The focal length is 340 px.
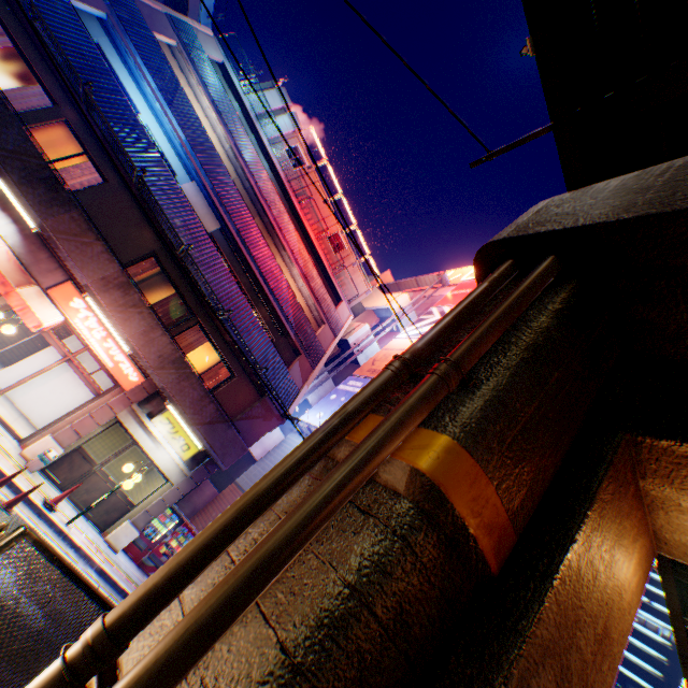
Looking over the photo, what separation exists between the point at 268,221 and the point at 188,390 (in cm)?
1090

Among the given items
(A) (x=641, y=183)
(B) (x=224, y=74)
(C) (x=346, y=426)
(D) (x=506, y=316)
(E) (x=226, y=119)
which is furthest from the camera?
(B) (x=224, y=74)

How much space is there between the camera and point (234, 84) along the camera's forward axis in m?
19.4

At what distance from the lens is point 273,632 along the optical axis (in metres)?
1.83

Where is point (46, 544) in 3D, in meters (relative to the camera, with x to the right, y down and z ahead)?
(-3.00, 2.03, 3.47)

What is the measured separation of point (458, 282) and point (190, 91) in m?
24.3

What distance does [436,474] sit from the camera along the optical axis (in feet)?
7.23

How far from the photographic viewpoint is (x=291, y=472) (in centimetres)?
249

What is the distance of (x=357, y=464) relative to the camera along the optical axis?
2180mm

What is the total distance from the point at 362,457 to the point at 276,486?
2.26ft

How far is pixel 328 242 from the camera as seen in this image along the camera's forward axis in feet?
79.2

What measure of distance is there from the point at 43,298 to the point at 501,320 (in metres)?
13.5

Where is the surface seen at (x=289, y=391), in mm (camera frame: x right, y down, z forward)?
(-2447, 2157, 15508)

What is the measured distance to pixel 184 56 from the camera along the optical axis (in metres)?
16.0

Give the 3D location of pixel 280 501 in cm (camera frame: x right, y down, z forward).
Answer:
(-51, 127, 276)

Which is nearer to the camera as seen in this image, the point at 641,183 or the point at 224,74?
the point at 641,183

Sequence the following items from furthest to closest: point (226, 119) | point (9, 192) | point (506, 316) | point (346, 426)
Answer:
point (226, 119) → point (9, 192) → point (506, 316) → point (346, 426)

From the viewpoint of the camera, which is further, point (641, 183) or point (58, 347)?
point (58, 347)

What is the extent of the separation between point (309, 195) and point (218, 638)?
80.4 feet

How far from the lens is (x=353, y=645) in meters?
1.78

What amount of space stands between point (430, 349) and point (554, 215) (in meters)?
2.34

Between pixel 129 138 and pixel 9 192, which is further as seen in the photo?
pixel 129 138

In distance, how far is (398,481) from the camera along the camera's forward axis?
2326 mm
